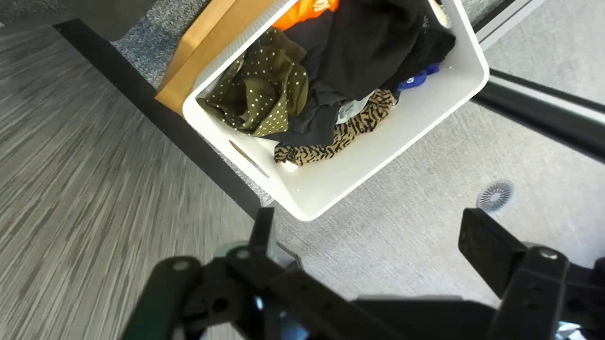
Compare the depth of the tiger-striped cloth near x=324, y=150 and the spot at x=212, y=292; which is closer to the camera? the spot at x=212, y=292
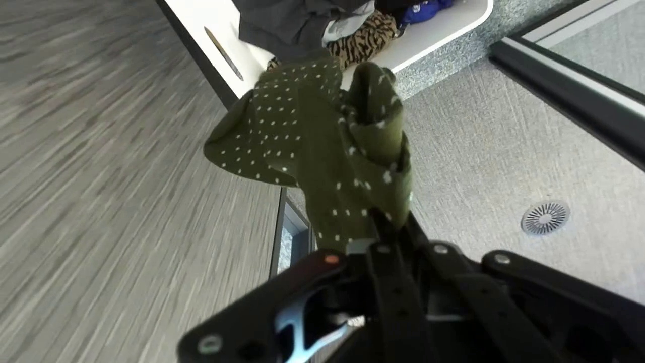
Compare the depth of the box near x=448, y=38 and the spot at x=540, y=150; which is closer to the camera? the box near x=448, y=38
